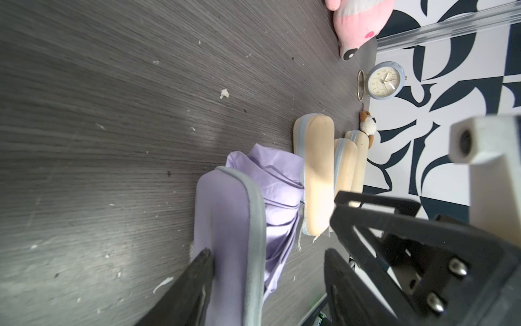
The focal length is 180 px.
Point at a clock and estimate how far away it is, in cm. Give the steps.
Location: (386, 78)
Opposite edges: (372, 68), (397, 93)
Size in pixels = √((397 − 372)² + (93 − 68)²) = 35 px
Actual size ≈ 8.7 cm
Distance = focal length × actual size / size in pixels = 180 × 8.7 / 35 = 44.7 cm
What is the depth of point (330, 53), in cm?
34.9
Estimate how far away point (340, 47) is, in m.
0.373
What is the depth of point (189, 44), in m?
0.151
